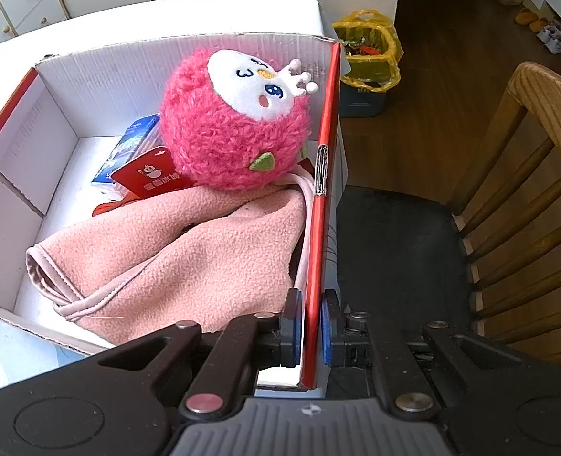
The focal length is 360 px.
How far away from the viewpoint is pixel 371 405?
5.6 cm

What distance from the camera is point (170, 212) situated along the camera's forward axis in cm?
21.3

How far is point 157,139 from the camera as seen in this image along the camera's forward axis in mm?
274

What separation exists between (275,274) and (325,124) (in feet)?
0.282

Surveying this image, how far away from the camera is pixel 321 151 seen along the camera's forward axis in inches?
6.75

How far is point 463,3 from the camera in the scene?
5.406ft

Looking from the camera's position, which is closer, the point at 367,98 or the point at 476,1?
the point at 367,98

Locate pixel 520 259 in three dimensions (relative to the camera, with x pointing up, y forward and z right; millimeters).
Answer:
(-49, 430, 343)

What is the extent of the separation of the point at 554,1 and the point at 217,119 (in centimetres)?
239.9

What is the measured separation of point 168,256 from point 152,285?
0.020 meters

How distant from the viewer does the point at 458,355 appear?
0.222ft

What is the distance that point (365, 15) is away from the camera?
109.5cm

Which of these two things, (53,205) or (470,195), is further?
(470,195)

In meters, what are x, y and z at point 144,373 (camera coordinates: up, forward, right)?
(-0.030, 0.065, -0.028)

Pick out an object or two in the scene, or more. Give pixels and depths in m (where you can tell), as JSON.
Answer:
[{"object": "blue tissue pack", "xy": [127, 152]}, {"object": "fluffy round pink plush", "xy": [237, 123], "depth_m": 0.187}, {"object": "thin box wall", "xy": [321, 228], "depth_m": 0.144}, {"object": "soft pink fleece cloth", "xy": [180, 256], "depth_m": 0.204}]

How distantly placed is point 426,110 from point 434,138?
147 millimetres

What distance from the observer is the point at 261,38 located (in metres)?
0.216

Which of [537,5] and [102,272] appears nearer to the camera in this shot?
[102,272]
